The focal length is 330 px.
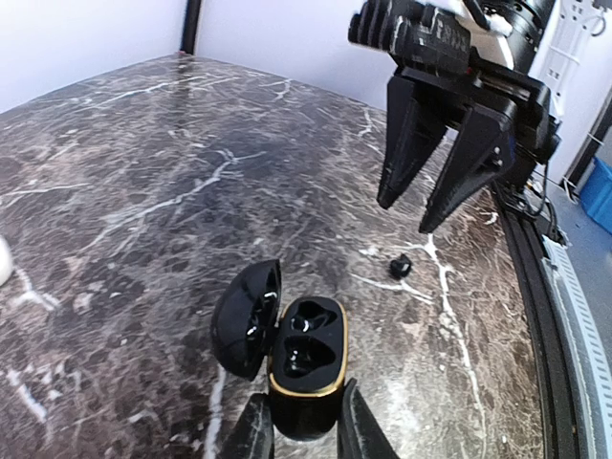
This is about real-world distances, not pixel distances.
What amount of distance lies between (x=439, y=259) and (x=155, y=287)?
0.24 meters

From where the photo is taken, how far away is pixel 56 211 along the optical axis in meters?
0.22

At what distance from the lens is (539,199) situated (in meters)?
0.47

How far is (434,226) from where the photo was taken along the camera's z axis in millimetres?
180

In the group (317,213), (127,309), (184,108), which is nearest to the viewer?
(127,309)

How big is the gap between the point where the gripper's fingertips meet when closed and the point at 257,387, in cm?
8.2

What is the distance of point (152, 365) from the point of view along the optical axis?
15.7 centimetres

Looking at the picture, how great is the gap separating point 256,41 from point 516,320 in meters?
0.76

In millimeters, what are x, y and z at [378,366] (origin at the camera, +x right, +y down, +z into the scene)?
(50, 85, 190)

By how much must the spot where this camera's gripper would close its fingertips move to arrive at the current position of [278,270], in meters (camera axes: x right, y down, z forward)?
(-0.009, -0.040, 0.022)

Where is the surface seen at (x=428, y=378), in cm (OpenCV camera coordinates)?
(8.6, 9.7, 19.0)

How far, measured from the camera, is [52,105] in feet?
1.18

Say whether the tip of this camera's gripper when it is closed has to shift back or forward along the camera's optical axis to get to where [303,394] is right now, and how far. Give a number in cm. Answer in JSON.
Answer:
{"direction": "back", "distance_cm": 1.7}

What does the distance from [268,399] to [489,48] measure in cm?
18.0

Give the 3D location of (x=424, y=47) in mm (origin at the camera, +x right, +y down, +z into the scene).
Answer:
(43, -62, 94)

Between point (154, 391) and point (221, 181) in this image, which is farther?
point (221, 181)

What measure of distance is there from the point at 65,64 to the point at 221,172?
0.42 m

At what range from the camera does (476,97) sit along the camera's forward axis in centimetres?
14.4

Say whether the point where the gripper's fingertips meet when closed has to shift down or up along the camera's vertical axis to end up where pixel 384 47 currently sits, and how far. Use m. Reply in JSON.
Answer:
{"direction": "up", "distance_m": 0.118}

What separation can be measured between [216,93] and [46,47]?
0.32m

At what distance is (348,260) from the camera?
0.851ft

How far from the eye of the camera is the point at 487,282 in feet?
0.92

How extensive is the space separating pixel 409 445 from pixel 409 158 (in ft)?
0.56

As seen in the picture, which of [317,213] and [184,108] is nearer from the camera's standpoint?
[317,213]

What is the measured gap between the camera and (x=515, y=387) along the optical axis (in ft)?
0.63

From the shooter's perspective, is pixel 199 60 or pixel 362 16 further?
pixel 199 60

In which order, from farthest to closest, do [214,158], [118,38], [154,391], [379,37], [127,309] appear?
1. [118,38]
2. [214,158]
3. [127,309]
4. [154,391]
5. [379,37]
